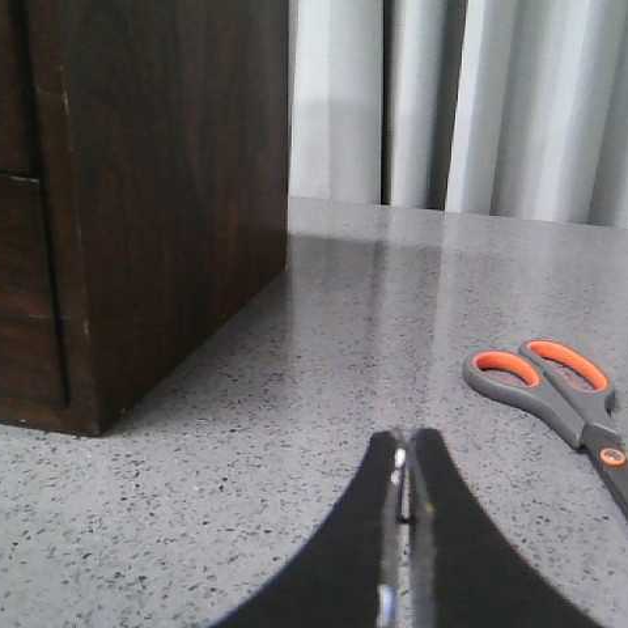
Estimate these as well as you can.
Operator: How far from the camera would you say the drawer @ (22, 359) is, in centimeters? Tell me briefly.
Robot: 26.8 centimeters from the camera.
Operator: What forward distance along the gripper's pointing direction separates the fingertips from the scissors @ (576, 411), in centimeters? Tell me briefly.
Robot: Roughly 18.0 centimeters.
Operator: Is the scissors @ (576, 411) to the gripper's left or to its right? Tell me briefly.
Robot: right
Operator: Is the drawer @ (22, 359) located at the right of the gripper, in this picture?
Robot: No
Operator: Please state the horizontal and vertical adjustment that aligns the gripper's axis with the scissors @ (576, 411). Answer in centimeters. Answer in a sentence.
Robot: Move 8.4 centimeters to the right and 9.3 centimeters down.
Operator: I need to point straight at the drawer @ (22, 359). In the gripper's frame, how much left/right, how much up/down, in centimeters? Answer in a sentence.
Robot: In gripper coordinates, pointing the fingers straight at the drawer @ (22, 359) calls for a shift of 15.9 centimeters to the left and 4.6 centimeters down.
